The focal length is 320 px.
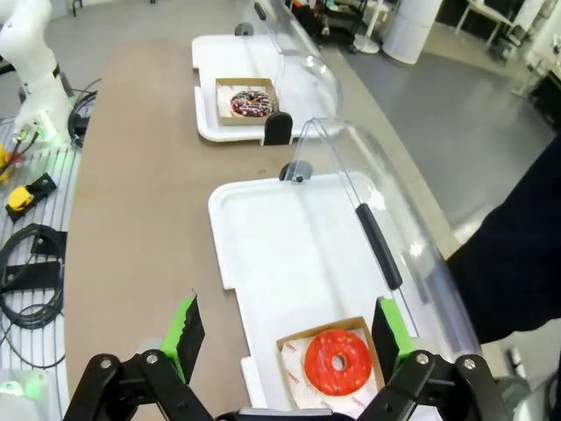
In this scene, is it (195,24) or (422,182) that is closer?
(422,182)

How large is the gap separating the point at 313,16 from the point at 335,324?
10.226ft

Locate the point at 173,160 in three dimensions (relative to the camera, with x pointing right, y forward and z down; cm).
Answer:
(-20.2, 56.5, -10.7)

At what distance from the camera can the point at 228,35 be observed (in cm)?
82.3

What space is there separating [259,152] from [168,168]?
177 millimetres

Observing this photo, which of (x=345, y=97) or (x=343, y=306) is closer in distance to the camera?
(x=343, y=306)

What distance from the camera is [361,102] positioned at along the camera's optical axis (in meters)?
2.31

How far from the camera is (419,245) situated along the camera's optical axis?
0.34 meters

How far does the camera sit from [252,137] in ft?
1.95

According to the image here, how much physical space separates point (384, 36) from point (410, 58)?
1.191 feet

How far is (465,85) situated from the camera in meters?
3.01

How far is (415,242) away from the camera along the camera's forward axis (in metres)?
0.33

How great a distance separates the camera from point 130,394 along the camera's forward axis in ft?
0.28

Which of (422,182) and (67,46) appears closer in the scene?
(422,182)

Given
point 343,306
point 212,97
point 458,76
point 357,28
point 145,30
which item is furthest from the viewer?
point 458,76

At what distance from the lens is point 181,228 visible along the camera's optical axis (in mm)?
492

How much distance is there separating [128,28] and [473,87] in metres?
3.84

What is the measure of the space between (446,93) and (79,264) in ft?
11.02

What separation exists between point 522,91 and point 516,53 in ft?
5.13

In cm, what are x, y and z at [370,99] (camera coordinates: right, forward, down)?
(71.9, 236.0, -95.0)

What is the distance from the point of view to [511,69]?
4.04m

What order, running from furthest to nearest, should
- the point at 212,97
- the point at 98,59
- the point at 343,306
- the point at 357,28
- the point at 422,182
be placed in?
the point at 357,28 → the point at 98,59 → the point at 422,182 → the point at 212,97 → the point at 343,306

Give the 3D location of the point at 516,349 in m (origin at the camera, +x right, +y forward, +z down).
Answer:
(1.366, 1.355, 0.762)
